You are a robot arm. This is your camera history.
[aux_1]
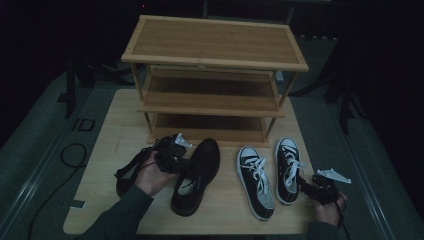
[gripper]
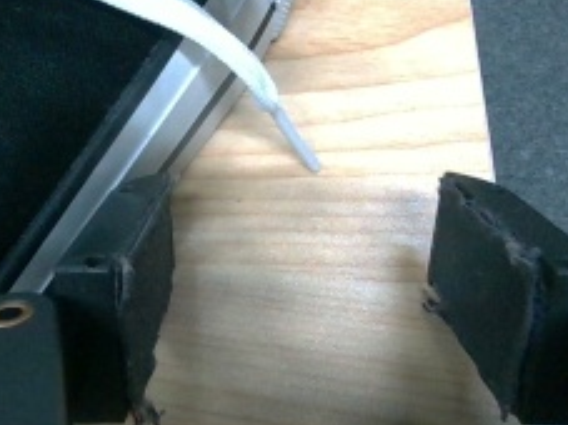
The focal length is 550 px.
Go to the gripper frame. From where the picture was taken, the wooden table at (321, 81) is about 13.4 centimetres away.
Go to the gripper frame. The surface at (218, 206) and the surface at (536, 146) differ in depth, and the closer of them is the surface at (218, 206).
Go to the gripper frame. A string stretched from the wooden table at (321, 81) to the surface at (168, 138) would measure 4.7 centimetres.
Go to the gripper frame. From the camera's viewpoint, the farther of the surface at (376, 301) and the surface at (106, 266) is the surface at (376, 301).
